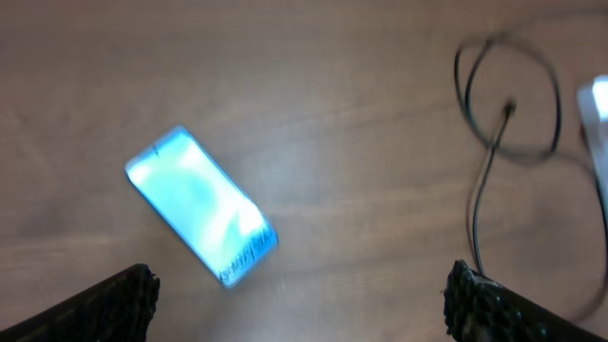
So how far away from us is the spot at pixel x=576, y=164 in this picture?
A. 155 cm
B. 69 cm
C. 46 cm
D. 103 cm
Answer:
C
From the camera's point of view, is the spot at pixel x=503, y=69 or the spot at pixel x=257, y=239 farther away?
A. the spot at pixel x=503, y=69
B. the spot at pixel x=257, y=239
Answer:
A
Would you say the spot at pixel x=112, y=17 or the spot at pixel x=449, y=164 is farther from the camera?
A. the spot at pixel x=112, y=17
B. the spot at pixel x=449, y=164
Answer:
B
